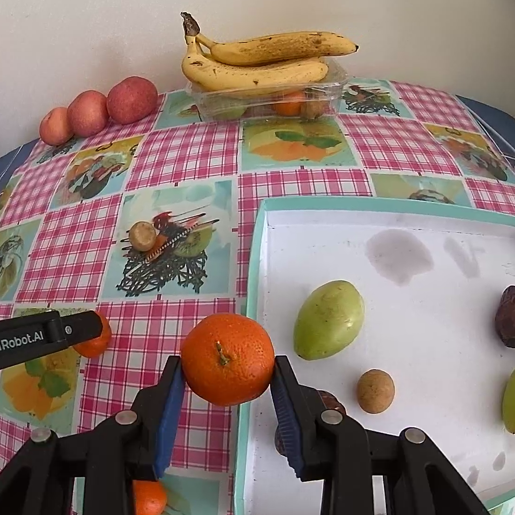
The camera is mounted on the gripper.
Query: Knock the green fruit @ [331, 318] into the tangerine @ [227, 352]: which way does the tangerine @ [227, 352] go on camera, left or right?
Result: Left
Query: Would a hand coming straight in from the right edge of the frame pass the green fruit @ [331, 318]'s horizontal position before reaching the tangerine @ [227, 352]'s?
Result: Yes
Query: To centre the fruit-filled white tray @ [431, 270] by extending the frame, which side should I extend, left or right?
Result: Right
